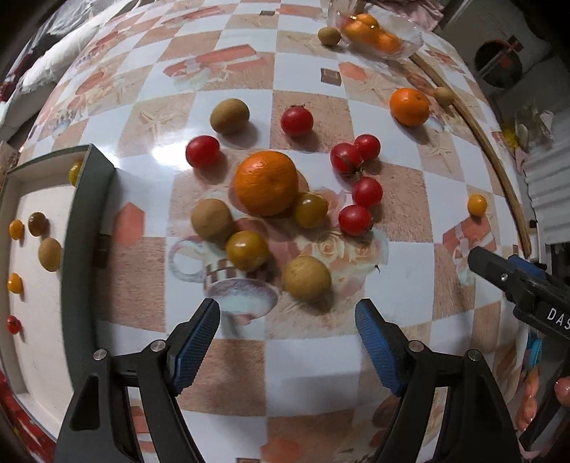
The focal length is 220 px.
Prompt: Hey, how wide's the orange at column 266, row 185? Tell me briefly.
Response: Roughly 0.03 m.

Prompt: Depth to the red cherry tomato at column 355, row 219, please. Tell me briefly.
Response: The red cherry tomato at column 355, row 219 sits about 0.13 m away.

Prompt: Need depth of the orange at column 266, row 185 from the camera. Tell me briefly.
Response: Estimated at 0.11 m.

